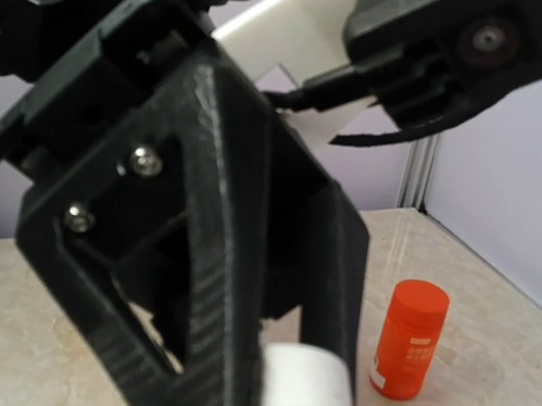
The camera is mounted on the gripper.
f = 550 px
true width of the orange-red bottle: 0.051m.
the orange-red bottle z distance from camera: 0.466m.
